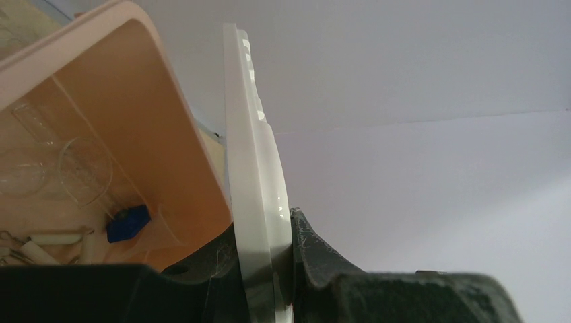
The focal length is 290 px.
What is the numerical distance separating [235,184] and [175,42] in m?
0.38

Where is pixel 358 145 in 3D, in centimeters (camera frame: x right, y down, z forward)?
(18.8, -5.1, 79.5)

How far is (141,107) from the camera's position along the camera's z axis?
0.28 metres

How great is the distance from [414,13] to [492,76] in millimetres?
303

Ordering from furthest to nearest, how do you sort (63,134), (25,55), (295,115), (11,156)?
1. (295,115)
2. (63,134)
3. (11,156)
4. (25,55)

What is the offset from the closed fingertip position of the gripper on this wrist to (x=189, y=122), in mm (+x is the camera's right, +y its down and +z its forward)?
(-93, -67, 142)

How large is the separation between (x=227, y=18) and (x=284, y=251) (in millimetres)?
360

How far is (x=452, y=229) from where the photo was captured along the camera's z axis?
2.354 ft

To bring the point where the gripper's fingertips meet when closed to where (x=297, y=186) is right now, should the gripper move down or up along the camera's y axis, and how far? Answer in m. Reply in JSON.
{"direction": "down", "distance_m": 0.036}

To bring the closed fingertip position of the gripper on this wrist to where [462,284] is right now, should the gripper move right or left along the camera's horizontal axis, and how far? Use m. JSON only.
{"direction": "right", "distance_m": 0.027}

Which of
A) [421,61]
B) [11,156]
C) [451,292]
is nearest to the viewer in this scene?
[451,292]

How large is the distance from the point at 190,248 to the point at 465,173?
69.9 cm

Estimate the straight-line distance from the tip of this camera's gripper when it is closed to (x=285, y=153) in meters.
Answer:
0.67

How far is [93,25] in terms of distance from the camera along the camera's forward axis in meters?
0.17

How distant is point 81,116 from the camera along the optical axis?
0.28 metres

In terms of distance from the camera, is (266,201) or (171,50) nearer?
(266,201)

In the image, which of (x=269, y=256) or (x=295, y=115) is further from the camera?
(x=295, y=115)

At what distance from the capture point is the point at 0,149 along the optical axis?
0.24 meters

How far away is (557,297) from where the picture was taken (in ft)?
2.18

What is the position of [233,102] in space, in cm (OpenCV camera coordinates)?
(-2.1, -2.3, 10.9)

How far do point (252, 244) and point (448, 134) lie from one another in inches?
32.30

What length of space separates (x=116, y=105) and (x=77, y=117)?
0.04 meters

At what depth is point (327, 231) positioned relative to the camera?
2.468ft

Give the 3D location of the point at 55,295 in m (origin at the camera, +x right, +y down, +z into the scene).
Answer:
(-0.025, 0.014, 0.031)

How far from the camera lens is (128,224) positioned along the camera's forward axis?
0.34m

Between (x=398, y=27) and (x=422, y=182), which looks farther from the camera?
(x=422, y=182)

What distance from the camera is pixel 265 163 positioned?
0.10m
